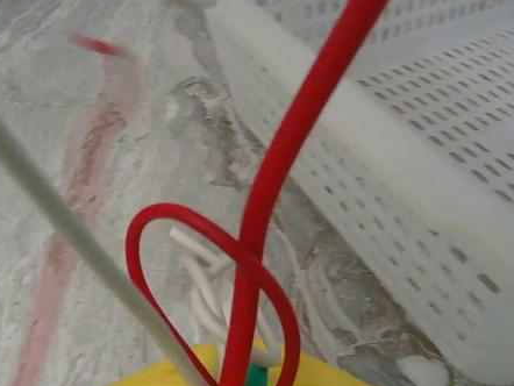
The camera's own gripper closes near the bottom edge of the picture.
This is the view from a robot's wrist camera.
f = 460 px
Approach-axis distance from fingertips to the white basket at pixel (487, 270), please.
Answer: about 0.007 meters
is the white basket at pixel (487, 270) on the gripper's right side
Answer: yep
